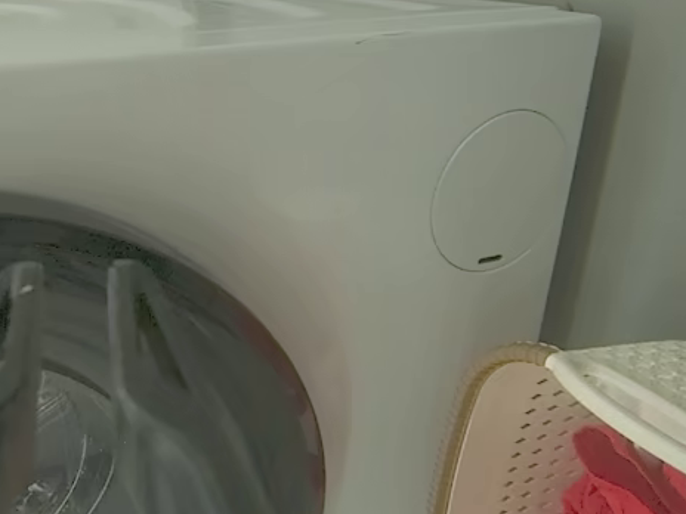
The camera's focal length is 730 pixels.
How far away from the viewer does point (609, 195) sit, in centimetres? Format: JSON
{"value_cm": 59.8}
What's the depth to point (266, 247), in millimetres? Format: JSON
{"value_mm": 464}
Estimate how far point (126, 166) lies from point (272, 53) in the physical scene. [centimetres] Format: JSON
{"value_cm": 10.5}
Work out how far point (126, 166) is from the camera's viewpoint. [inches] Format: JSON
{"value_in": 15.6}
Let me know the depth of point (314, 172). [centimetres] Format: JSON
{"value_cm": 46.5}
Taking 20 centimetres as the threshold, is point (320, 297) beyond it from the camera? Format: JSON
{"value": true}
